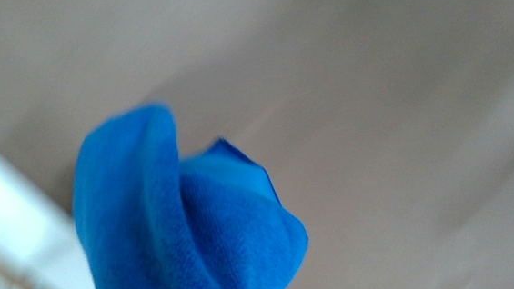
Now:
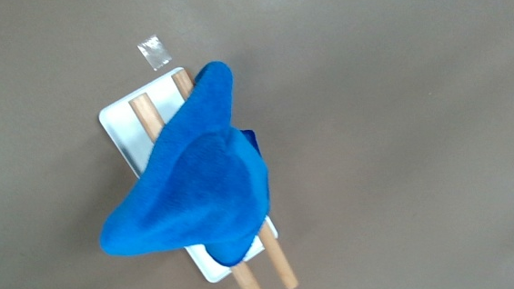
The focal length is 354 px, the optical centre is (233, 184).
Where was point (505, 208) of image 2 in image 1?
[429, 194]
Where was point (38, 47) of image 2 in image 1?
out of view
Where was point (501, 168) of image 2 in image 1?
[415, 153]
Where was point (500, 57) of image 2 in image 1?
[385, 33]
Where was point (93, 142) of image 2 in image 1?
out of view
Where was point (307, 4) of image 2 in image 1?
[112, 31]
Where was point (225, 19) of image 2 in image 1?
[7, 75]
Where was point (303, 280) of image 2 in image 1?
out of view
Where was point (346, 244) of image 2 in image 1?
hidden
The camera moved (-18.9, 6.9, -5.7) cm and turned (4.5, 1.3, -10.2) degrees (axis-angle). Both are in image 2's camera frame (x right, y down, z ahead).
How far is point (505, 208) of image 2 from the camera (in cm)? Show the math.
Match in image 1: (429, 194)
Lens distortion: small
Without the rotation = (429, 194) rotated by (-4.5, -1.3, 10.2) degrees = (413, 255)
Shift in x = 413 - 505 = -92 px
Pixels from centre = 413 - 233 = 180 px
Depth = (focal length × move right - pixels from centre × move ahead) / shift = (354 × (-18.9) - 180 × (-5.7)) / (-92) = (-6690.6 - (-1026)) / (-92) = -5664.6 / (-92) = 61.6 cm
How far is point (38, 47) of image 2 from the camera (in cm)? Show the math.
Match in image 1: out of view, so can't triangulate
Estimated depth ≈ 33.2 cm
